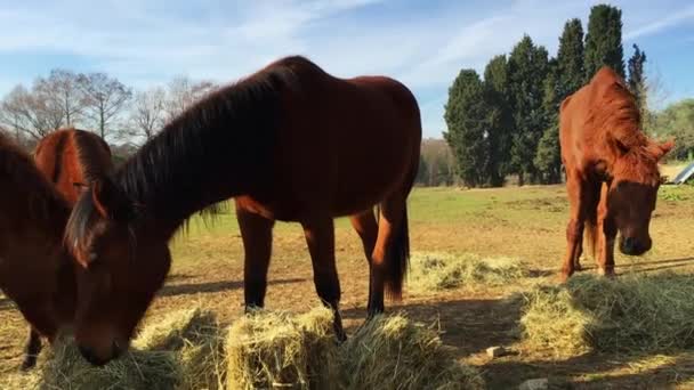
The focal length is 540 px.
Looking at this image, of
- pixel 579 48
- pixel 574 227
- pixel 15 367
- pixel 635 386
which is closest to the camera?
pixel 635 386

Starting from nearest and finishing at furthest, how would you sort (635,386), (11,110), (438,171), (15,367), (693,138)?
1. (635,386)
2. (15,367)
3. (11,110)
4. (693,138)
5. (438,171)

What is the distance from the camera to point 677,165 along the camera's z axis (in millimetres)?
31422

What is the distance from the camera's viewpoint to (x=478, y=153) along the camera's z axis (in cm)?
4378

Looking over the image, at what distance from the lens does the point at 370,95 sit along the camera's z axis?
4.82 m

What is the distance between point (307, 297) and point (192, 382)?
3.55 metres

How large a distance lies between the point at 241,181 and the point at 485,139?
4239 cm

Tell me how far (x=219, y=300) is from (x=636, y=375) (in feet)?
14.0

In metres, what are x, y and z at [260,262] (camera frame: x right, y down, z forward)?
(-0.65, 0.52, 4.08)

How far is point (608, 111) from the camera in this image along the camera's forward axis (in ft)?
18.5

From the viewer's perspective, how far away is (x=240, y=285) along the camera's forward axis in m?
7.07

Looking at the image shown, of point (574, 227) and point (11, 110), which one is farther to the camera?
point (11, 110)

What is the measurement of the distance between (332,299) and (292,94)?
1482mm

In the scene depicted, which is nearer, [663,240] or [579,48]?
[663,240]

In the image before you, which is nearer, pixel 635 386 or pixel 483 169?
pixel 635 386

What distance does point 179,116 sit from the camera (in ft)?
10.7

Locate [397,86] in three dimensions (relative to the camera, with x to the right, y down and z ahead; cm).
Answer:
(55, -117, 578)

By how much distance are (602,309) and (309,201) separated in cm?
254

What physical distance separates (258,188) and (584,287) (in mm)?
2934

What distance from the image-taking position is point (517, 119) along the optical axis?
140ft

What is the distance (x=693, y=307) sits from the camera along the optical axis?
427 cm

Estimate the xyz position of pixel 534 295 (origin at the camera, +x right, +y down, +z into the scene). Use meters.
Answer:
(1.63, 0.88, 4.67)

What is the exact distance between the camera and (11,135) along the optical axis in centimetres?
368
